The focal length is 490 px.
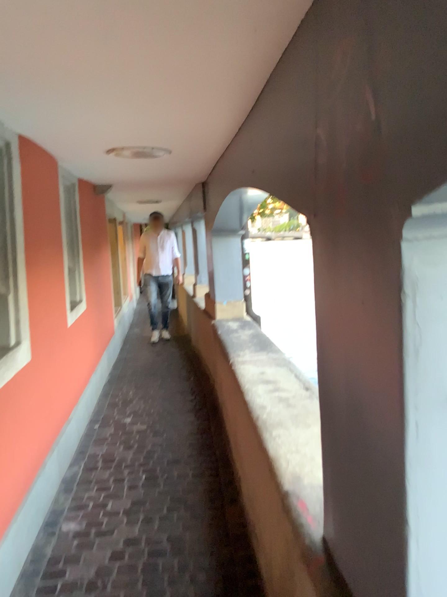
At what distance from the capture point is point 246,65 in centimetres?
157

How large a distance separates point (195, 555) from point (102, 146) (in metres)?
2.28

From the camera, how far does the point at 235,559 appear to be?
7.23 feet

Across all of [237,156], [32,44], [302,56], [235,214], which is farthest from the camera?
[235,214]

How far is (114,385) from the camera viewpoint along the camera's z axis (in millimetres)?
4738

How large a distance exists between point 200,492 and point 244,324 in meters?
1.67

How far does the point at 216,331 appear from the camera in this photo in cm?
425

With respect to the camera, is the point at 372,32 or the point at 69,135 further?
the point at 69,135

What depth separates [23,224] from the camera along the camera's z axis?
2467 mm

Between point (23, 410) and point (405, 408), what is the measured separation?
6.46 feet

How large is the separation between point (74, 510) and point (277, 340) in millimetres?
1669

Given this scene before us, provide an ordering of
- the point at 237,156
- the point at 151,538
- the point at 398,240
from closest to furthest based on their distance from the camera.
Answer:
the point at 398,240, the point at 151,538, the point at 237,156

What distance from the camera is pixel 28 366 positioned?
243 cm

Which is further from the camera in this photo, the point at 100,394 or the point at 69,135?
the point at 100,394

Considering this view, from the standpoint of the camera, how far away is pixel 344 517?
1144mm

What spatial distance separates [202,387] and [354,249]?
3.86 metres

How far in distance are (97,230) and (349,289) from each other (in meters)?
4.01

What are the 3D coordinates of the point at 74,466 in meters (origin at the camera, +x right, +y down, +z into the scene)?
(-0.94, 1.11, 3.14)

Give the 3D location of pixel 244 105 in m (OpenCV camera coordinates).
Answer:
(0.09, -0.78, 2.05)

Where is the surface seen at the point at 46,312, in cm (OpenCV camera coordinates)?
(-101, 12, 282)

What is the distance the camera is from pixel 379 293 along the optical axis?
85 centimetres

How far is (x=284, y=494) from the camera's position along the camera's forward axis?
1.61m

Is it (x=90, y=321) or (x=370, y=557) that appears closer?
(x=370, y=557)
